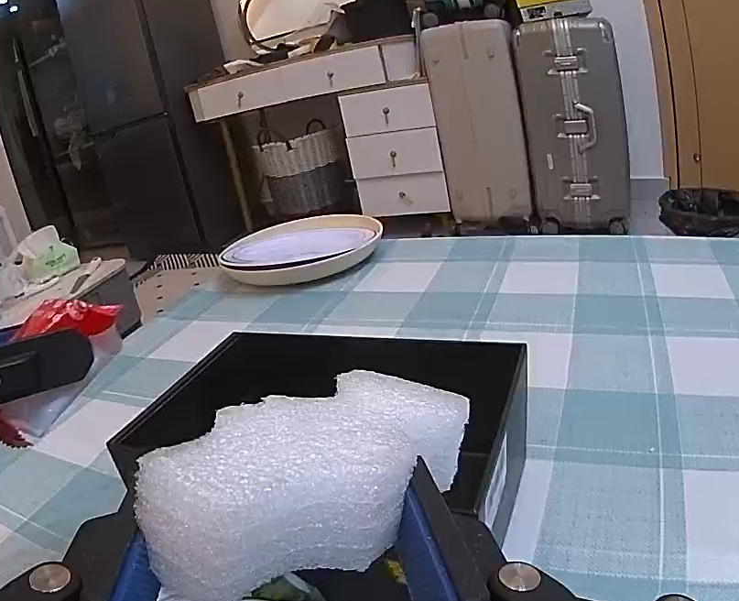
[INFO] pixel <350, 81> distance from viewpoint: 6 feet
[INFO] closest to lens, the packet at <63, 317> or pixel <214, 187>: the packet at <63, 317>
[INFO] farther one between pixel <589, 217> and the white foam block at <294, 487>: pixel <589, 217>
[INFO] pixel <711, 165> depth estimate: 7 feet
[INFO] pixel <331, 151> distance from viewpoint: 7 feet
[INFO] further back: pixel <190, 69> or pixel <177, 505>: pixel <190, 69>
